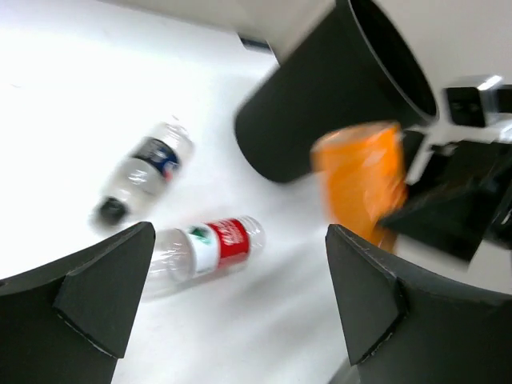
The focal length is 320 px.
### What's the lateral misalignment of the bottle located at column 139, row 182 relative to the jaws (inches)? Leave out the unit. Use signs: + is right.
-5.0

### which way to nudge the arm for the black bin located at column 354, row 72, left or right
right

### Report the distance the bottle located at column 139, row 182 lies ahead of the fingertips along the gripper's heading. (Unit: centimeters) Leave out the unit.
16.4

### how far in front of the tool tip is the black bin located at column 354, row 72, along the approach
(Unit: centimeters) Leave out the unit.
28.7

